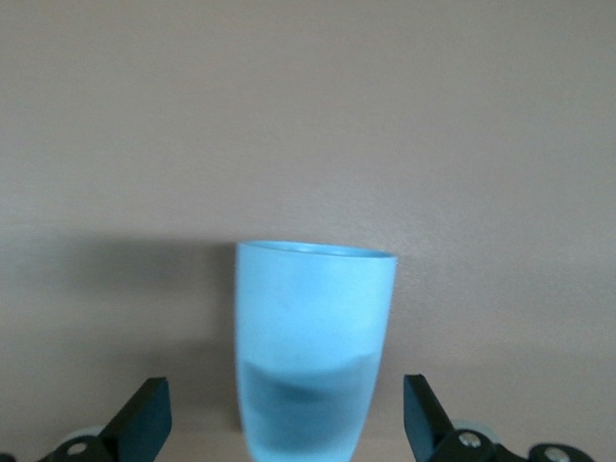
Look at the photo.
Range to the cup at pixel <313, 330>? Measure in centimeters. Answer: 16.4 centimeters
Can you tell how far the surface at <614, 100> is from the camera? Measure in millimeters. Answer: 252 millimeters
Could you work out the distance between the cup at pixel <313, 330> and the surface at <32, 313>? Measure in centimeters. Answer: 16.7 centimeters
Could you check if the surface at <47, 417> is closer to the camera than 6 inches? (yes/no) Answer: no
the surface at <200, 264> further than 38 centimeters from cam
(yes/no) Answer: no
